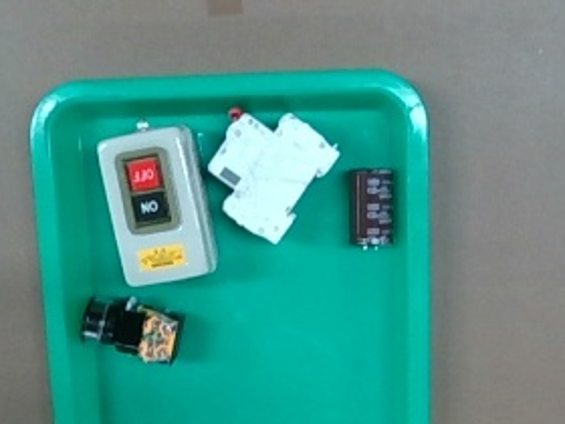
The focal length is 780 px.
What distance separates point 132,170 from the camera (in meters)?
0.501

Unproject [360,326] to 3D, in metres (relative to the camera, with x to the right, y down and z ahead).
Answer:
(0.055, 0.081, 0.549)

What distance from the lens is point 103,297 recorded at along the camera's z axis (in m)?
0.557

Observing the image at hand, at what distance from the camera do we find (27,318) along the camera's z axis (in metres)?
0.564

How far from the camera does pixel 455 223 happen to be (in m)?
0.540

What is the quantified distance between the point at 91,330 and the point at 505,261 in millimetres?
288

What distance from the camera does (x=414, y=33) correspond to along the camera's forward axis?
53.4 centimetres

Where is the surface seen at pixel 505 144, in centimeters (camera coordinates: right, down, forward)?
(15.1, -4.5, 53.4)

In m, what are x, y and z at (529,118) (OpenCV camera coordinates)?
(0.166, -0.062, 0.532)

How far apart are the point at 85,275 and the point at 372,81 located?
0.237 meters

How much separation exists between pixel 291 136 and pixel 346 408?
0.199m

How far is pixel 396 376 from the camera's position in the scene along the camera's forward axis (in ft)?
1.793

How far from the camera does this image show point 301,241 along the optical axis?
1.794 ft

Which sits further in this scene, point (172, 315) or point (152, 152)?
point (172, 315)

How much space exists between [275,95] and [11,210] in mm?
206

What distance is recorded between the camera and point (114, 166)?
1.646ft

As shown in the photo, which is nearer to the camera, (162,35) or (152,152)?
(152,152)

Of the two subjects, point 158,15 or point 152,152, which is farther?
point 158,15

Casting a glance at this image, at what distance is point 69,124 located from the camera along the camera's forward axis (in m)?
0.539

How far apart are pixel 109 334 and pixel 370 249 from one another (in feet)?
0.615

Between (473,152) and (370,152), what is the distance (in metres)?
0.070
